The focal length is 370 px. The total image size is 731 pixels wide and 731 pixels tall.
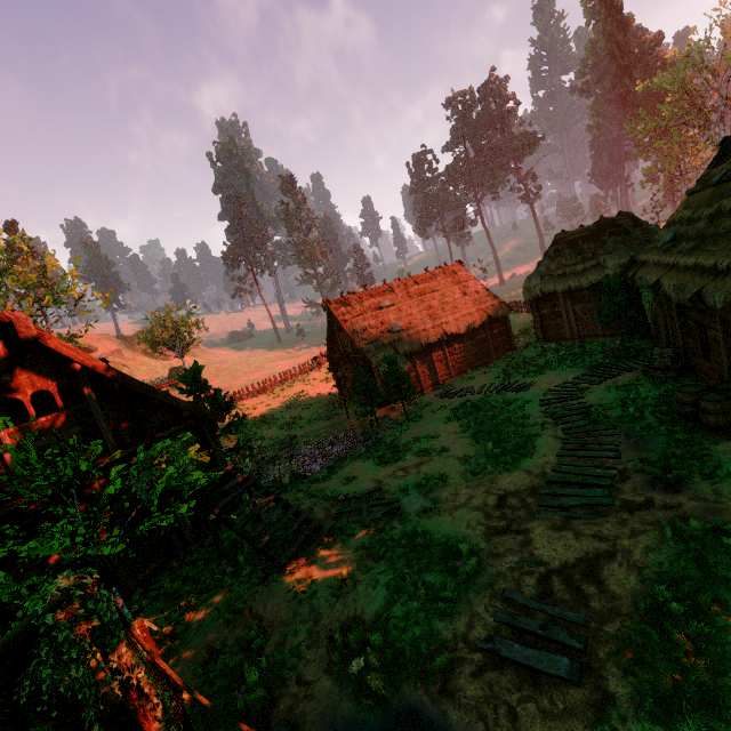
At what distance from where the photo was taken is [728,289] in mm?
8672

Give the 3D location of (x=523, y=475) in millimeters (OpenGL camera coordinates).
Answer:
(4443, -3096, -10266)

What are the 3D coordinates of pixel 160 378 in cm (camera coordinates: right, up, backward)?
(-2868, -184, -5112)

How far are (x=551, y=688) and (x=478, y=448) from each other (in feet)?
26.1

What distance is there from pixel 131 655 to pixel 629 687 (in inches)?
261

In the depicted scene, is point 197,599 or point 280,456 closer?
point 197,599

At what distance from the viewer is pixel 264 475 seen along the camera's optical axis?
19.8 metres

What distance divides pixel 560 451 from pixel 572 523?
3415mm

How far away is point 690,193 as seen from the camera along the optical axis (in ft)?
55.0

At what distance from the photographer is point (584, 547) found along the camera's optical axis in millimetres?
6883

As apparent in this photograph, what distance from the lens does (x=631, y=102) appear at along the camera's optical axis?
61.6m

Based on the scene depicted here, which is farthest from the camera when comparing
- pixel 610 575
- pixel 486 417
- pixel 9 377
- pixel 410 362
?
pixel 410 362

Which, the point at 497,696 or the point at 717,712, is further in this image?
the point at 497,696

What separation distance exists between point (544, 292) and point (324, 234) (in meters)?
63.6

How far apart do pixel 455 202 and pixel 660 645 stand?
7323 cm

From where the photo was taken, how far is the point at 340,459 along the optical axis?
17172 mm

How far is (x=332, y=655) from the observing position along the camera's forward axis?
6359 millimetres

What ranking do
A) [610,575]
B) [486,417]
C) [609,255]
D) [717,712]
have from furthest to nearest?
[609,255] → [486,417] → [610,575] → [717,712]

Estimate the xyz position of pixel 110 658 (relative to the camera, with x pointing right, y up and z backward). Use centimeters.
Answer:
(-336, -386, -482)

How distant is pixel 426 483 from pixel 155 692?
7975mm

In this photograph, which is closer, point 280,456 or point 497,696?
point 497,696

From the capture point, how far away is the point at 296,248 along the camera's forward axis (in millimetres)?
73250

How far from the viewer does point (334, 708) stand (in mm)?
5668
